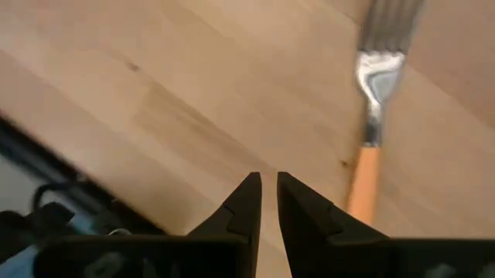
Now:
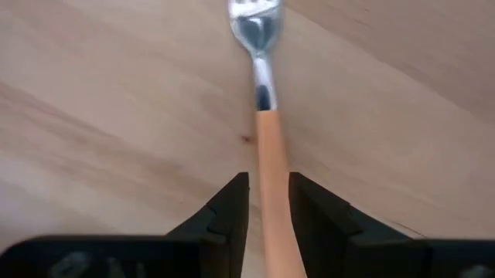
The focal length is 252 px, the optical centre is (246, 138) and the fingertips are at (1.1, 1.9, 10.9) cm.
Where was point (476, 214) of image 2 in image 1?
out of view
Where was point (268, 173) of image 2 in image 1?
[360, 196]
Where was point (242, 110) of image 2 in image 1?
[348, 141]
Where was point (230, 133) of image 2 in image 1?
[332, 157]
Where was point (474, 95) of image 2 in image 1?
out of view
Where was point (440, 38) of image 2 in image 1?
out of view
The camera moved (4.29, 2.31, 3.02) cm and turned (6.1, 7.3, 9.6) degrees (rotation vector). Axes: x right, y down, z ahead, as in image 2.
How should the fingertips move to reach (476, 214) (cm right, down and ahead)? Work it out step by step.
Same point in image 1: out of view, so can't triangulate
Depth: about 13.0 cm
Right of the camera: about 12.0 cm
Down from the camera: about 4.0 cm
From the fingertips = (right, down, depth) - fingertips = (12.0, 4.0, 13.0) - (1.1, 1.9, 10.9) = (10.9, 2.1, 2.1) cm
Between the fingers? no
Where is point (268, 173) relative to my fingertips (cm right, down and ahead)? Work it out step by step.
Same point in image 1: (360, 196)
Lens distortion: small
Corrected for the turn = (360, 196) rotated by (-6.1, -7.3, -9.6) degrees = (336, 204)
Shift in x = 336 - 268 = 68 px
Pixels from centre = 336 - 246 = 90 px
Depth = (focal length * move right - pixels from centre * move ahead) / shift = (252 * 4.29 - 90 * 3.02) / 68 = (1081.08 - 271.8) / 68 = 809.28 / 68 = 11.9 cm
Right of the camera = (x - centre x) * depth / focal length = (268 - 246) * 11.9 / 252 = 1.0 cm
Down from the camera = (y - centre y) * depth / focal length = (173 - 138) * 11.9 / 252 = 1.7 cm
From the fingertips = (right, down, depth) - fingertips = (1.0, 1.7, 11.9) - (1.1, 1.9, 10.9) = (-0.1, -0.2, 1.0) cm
Between the fingers? maybe
